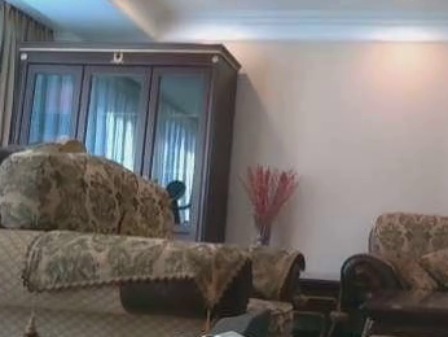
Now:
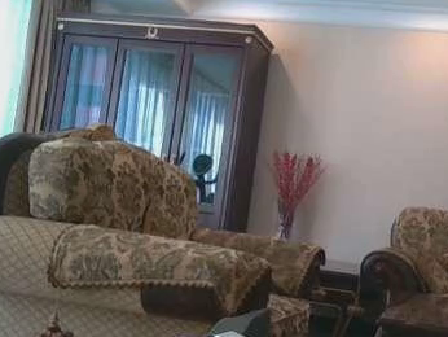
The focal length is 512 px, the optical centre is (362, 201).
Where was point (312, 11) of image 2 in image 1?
[277, 29]
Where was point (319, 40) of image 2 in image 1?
[285, 57]
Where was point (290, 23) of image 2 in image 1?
[256, 43]
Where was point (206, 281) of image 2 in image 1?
[186, 273]
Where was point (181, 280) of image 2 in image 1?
[161, 274]
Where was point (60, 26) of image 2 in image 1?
[23, 56]
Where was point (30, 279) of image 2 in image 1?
[4, 286]
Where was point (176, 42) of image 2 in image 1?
[143, 65]
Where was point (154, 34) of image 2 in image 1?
[120, 59]
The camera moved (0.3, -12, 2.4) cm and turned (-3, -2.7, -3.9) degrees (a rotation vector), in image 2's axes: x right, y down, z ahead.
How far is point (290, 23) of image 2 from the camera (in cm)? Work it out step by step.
In image 1: (256, 43)
Lens distortion: small
Corrected for the turn = (256, 43) rotated by (3, 2.7, 3.9) degrees = (291, 8)
Shift in y = 8 - 23 = -15 px
Pixels from centre = 8 - 201 = -193 px
Depth = (focal length * move down - pixels from centre * move ahead) / shift = (512 * (-12) - (-193) * 2.4) / (-15) = (-6144 - (-463.2)) / (-15) = -5680.8 / (-15) = 378.7 cm
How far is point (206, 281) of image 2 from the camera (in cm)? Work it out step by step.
In image 1: (186, 273)
Lens distortion: small
Corrected for the turn = (186, 273) rotated by (3, 2.7, 3.9) degrees = (210, 234)
Shift in y = 234 - 281 = -47 px
Pixels from centre = 234 - 201 = 33 px
Depth = (focal length * move down - pixels from centre * move ahead) / shift = (512 * (-12) - 33 * 2.4) / (-47) = (-6144 - 79.2) / (-47) = -6223.2 / (-47) = 132.4 cm
